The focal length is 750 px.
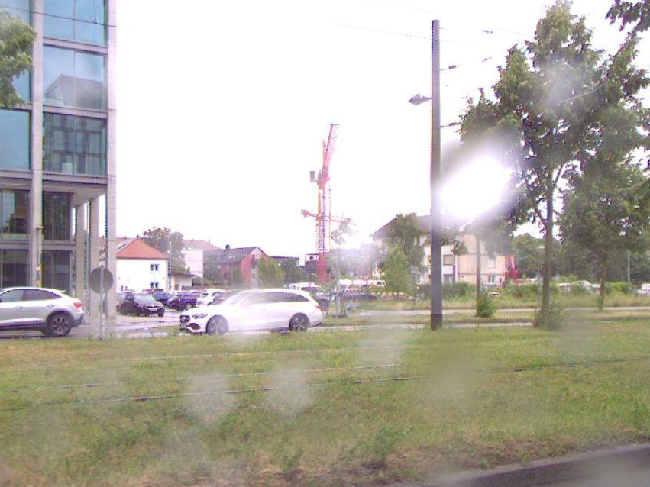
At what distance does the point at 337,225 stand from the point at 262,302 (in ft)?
41.3

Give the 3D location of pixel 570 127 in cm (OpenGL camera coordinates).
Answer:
(823, 373, -2651)

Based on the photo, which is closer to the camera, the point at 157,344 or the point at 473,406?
the point at 473,406

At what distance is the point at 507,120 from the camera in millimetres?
22495

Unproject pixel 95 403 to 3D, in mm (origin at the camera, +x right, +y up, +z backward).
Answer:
(-2479, -1657, -7854)

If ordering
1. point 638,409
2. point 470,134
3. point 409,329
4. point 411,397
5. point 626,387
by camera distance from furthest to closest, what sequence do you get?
1. point 470,134
2. point 409,329
3. point 626,387
4. point 411,397
5. point 638,409

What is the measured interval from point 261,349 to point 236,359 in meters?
1.86

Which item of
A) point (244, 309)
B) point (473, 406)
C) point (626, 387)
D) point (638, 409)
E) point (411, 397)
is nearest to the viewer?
point (638, 409)

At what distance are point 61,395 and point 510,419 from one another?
491cm

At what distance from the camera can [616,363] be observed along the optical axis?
12.5 m

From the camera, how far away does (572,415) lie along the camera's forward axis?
7084mm

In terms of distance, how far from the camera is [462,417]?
7407 millimetres

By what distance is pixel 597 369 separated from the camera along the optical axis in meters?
11.9

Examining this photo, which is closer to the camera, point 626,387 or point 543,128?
point 626,387

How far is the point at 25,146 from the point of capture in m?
38.2

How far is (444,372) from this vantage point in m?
10.9

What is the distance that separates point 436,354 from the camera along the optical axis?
13.7 meters

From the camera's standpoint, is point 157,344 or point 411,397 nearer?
point 411,397

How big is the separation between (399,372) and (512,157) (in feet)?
53.5

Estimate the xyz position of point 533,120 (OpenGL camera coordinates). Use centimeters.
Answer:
(628, 359, -2378)

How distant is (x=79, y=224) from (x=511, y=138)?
32.2m

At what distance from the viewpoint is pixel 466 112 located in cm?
2444

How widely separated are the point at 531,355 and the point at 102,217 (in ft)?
103
